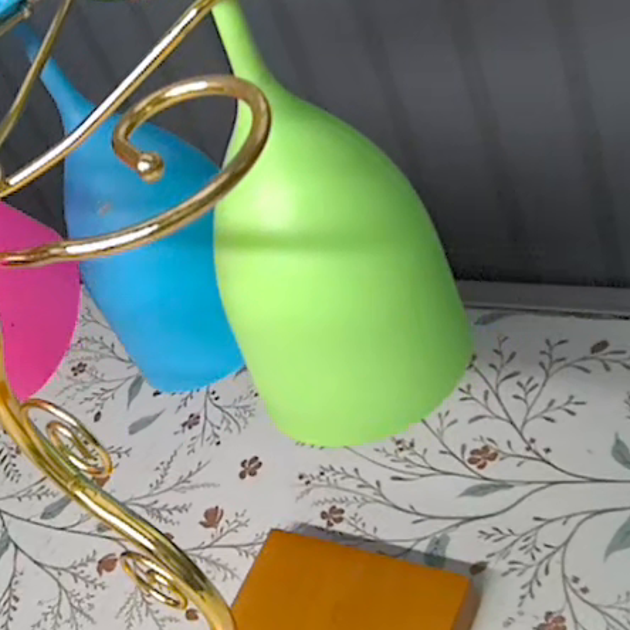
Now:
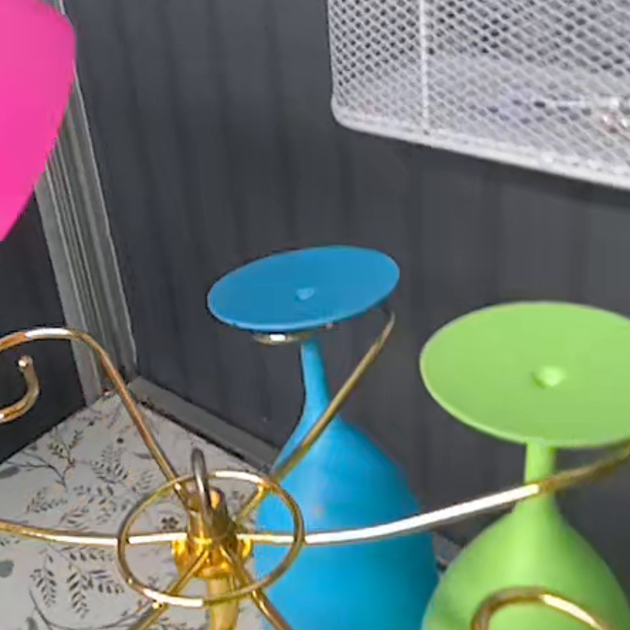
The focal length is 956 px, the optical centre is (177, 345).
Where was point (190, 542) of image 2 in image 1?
out of view
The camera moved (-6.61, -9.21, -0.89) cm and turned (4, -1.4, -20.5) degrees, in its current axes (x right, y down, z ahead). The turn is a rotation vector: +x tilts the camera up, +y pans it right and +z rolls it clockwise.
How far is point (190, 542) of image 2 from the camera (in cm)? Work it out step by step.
In image 1: out of view, so can't triangulate
Depth ≈ 29.1 cm
